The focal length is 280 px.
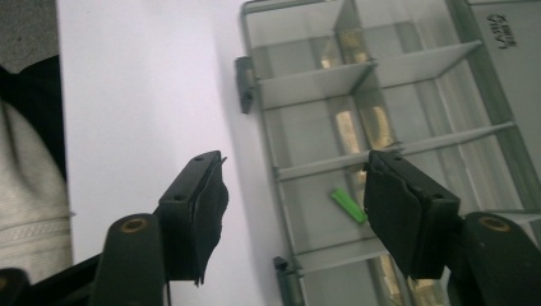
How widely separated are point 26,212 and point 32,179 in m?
0.031

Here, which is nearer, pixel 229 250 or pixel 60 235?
pixel 229 250

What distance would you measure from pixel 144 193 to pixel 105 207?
26 millimetres

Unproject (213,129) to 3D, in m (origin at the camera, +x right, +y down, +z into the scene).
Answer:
(-0.037, -0.016, 0.184)

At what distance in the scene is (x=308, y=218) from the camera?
17.3 centimetres

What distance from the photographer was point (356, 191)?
17.7 cm

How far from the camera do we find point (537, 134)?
0.590 ft

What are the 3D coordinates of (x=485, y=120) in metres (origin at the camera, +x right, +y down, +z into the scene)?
(0.146, -0.022, 0.186)

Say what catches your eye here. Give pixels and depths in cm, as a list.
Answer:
- open grey organizer box (383,137): 15.7 cm

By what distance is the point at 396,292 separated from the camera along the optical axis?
0.545 feet

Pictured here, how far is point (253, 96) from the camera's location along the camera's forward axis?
15.8 centimetres

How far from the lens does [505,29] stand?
182mm

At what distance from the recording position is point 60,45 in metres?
0.194

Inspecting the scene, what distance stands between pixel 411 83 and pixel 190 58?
155mm

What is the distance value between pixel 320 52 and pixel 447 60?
0.078 m

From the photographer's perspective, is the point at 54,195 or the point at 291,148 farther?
the point at 54,195

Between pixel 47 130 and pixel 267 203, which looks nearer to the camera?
pixel 267 203

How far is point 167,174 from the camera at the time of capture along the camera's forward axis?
0.178m
